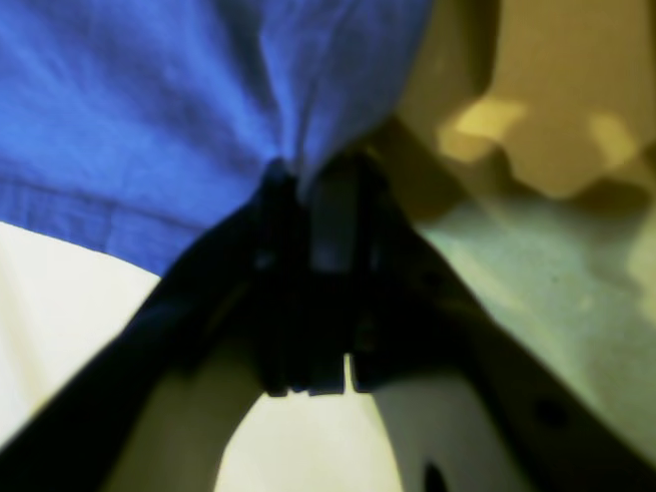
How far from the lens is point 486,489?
6.7cm

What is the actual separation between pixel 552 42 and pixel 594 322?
64 mm

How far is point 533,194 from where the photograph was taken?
0.120 meters

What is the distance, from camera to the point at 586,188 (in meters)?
0.114

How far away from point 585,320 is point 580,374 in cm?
1.5

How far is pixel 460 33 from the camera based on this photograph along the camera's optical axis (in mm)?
109

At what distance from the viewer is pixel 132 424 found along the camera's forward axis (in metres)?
0.061

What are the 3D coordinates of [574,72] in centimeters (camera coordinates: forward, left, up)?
(10.4, -4.7, 3.4)

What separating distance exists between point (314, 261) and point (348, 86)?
0.120 feet

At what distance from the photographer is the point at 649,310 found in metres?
0.120

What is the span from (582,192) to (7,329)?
0.819 feet

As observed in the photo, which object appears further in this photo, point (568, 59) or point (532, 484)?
point (568, 59)

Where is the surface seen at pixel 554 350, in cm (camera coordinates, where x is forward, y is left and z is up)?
(13.5, -5.5, -2.5)

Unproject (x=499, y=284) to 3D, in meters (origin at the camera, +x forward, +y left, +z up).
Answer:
(0.136, -0.042, -0.009)

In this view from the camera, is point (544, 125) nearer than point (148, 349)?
No

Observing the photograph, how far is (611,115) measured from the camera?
0.343ft

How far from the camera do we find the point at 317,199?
96mm

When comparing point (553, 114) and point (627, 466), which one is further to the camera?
point (553, 114)

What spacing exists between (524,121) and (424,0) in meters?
0.033

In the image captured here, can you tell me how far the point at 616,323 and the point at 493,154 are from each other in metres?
0.047

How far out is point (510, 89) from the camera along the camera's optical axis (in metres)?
0.111
